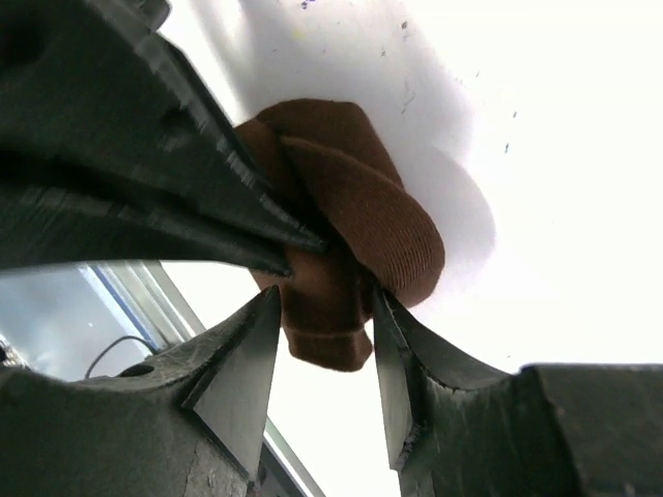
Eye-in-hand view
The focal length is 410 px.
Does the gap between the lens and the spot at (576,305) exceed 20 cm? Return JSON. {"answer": false}
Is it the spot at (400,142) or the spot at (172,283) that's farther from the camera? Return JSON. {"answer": "spot at (172,283)"}
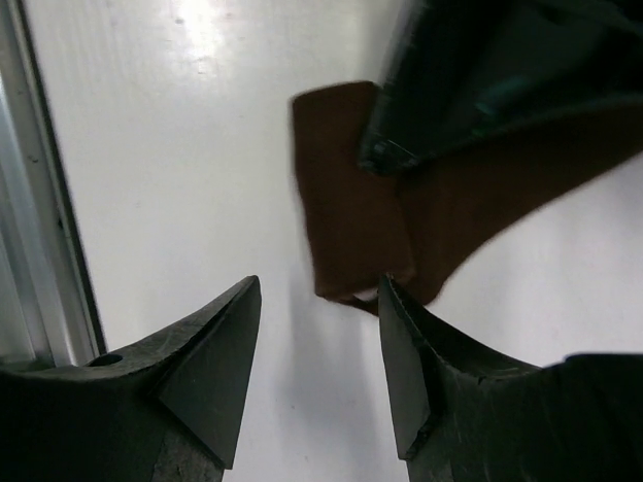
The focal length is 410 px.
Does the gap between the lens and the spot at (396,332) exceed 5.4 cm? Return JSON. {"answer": true}
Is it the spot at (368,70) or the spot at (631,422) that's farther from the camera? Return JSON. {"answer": "spot at (368,70)"}
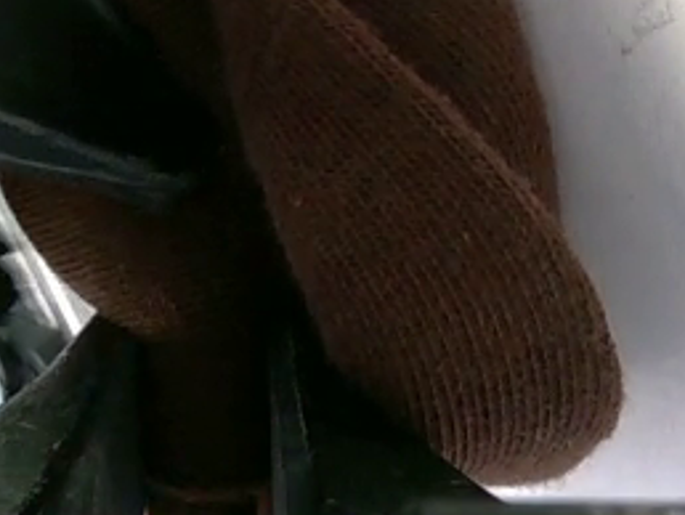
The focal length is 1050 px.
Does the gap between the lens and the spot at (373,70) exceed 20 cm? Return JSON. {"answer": false}
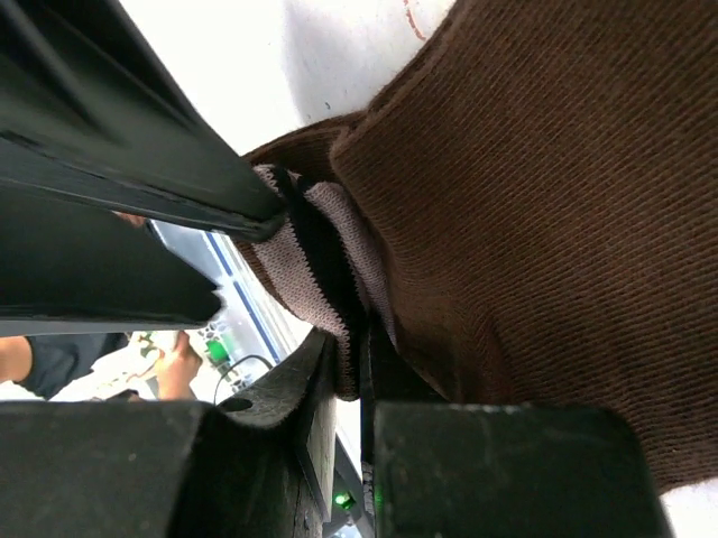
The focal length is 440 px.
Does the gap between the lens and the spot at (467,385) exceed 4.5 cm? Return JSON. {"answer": true}
